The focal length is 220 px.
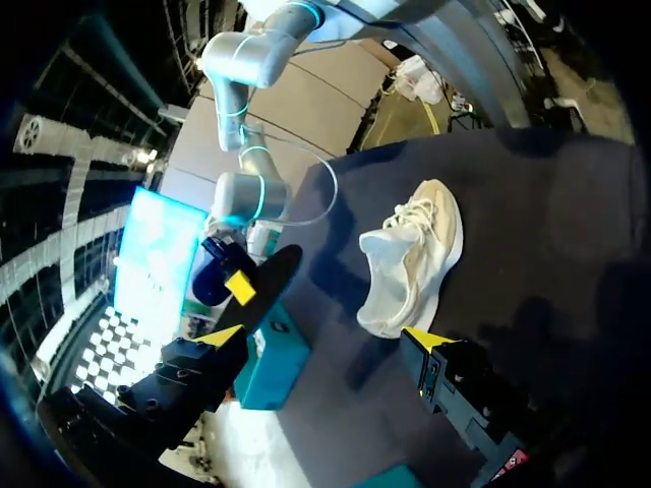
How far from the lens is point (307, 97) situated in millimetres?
1935

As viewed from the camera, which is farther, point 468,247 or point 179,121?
point 179,121

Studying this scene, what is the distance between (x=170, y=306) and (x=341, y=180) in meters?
1.537

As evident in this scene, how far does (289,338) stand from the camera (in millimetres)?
586

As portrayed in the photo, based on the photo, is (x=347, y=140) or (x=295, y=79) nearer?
(x=295, y=79)

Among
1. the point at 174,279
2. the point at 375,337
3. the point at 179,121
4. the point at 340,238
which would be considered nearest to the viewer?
the point at 375,337

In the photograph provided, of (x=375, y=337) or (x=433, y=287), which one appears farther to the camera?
(x=375, y=337)

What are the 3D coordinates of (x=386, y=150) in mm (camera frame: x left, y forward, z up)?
(-187, 579, 294)

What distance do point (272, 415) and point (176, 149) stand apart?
3.143 meters

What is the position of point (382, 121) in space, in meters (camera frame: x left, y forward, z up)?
(-0.661, 2.037, 1.423)

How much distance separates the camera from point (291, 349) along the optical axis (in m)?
0.539

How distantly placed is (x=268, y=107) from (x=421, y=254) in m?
2.246

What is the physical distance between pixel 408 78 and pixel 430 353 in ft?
7.953

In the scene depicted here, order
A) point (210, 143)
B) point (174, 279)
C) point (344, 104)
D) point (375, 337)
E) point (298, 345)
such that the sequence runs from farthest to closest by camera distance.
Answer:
point (344, 104) > point (210, 143) > point (174, 279) > point (298, 345) > point (375, 337)

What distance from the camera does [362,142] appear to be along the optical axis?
7.512ft

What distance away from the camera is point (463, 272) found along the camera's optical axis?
0.296 m

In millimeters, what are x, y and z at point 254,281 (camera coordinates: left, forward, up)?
(83, 247, -39)

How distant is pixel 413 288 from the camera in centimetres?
28.1

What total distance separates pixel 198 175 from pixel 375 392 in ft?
7.462

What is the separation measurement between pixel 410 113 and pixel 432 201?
1.960 metres

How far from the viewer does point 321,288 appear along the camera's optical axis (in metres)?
0.631

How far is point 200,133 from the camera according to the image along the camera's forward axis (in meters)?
1.671

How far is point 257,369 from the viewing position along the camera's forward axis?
1.649 ft
